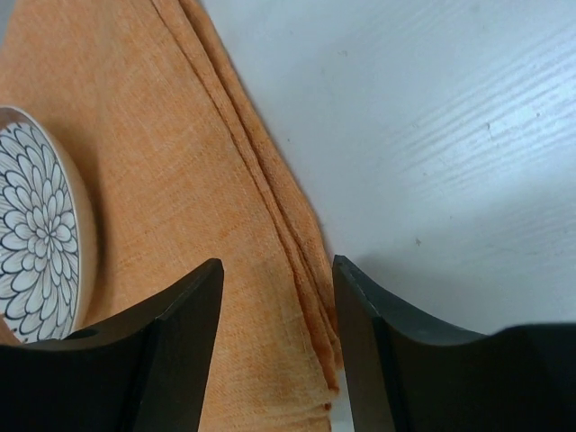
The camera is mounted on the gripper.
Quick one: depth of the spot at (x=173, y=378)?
8.3 centimeters

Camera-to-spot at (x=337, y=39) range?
17.0 centimeters

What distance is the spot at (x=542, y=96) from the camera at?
13.2 centimeters

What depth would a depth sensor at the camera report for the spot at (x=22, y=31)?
29.0 centimeters

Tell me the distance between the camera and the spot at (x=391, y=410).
6.5 centimeters

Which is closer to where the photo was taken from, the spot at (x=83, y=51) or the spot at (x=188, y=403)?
the spot at (x=188, y=403)

